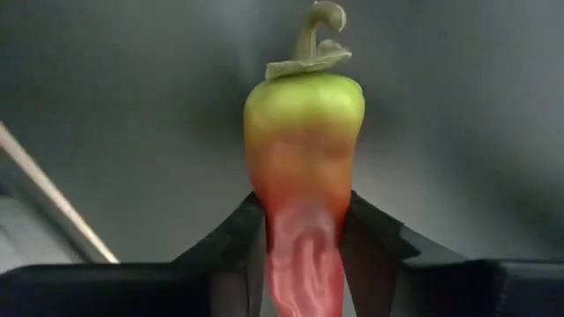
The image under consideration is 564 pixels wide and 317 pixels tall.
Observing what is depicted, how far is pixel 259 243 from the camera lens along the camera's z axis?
7.6 centimetres

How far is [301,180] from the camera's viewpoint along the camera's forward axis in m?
0.087

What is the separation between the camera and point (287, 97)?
81mm

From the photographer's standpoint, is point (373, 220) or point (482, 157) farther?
point (482, 157)

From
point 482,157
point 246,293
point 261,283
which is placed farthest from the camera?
point 482,157

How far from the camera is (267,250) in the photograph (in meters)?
0.094

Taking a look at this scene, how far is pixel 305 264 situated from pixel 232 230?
0.115ft

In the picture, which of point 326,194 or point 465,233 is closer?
point 326,194

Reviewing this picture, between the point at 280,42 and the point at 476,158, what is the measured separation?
0.273 ft

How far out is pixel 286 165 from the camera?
0.281 feet

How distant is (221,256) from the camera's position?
60 millimetres

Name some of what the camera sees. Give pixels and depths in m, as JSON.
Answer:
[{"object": "chilli", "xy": [304, 177], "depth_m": 0.086}]

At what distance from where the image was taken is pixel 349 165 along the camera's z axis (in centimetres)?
8.8

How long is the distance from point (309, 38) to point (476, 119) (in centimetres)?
6.6

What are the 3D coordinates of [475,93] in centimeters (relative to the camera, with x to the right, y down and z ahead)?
(6.7, -2.2, 9.8)

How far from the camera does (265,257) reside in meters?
0.090

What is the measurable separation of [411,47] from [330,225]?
6.3cm

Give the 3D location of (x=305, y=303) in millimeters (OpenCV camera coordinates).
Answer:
(9, 51, 100)
